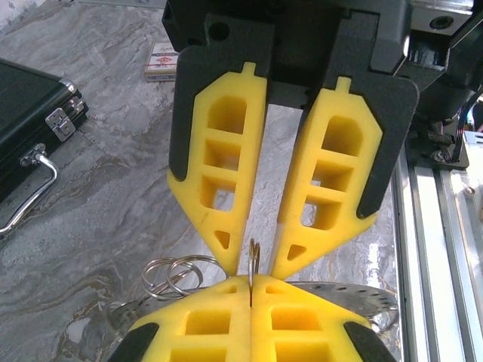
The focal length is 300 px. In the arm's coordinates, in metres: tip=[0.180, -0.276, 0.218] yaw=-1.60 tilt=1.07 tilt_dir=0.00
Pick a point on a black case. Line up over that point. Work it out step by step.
Black case: pixel (42, 105)
Spot straight below the gripper: (260, 355)
Gap right in the picture: about -0.257 m
Gap up in the picture: about 0.256 m
Picture right, in the arm's axes = (cos(yaw), sin(yaw)) = (cos(-1.60), sin(-1.60)) = (-0.029, -1.000)
Picture up, in the arm's axes = (-sin(yaw), cos(yaw)) = (1.000, -0.029)
Move = gap right * picture right + gap up * picture up = -0.257 * (-0.029, -1.000) + 0.256 * (1.000, -0.029) = (0.263, 0.250) m
Target = tip + move = (0.180, -0.276) + (0.263, 0.250) = (0.443, -0.026) m
Length of the move = sqrt(0.263^2 + 0.250^2) = 0.363 m
Already lined up (within 0.02 m)? 0.363 >= 0.02, so no
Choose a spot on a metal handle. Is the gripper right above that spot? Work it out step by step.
Metal handle: pixel (35, 157)
Spot straight below the gripper: (260, 355)
Gap right in the picture: about -0.265 m
Gap up in the picture: about 0.201 m
Picture right, in the arm's axes = (cos(yaw), sin(yaw)) = (cos(-1.60), sin(-1.60)) = (-0.029, -1.000)
Picture up, in the arm's axes = (-sin(yaw), cos(yaw)) = (1.000, -0.029)
Move = gap right * picture right + gap up * picture up = -0.265 * (-0.029, -1.000) + 0.201 * (1.000, -0.029) = (0.209, 0.259) m
Target = tip + move = (0.180, -0.276) + (0.209, 0.259) = (0.389, -0.017) m
Length of the move = sqrt(0.209^2 + 0.259^2) = 0.333 m
Lined up (within 0.02 m)? 0.333 >= 0.02, so no
